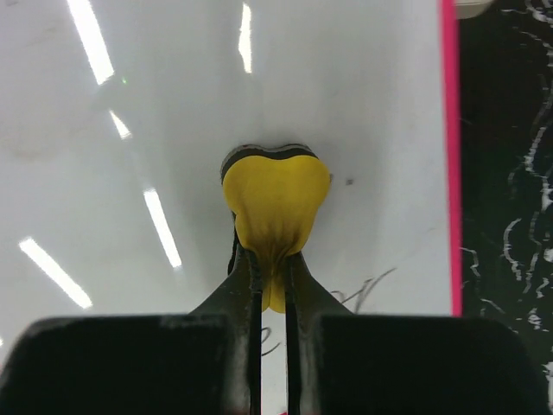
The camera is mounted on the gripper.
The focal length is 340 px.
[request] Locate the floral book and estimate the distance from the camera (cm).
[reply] no floral book in view
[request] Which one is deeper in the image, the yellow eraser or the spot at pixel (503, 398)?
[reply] yellow eraser
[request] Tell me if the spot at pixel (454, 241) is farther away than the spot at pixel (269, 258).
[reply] yes
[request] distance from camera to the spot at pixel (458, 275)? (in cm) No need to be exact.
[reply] 22
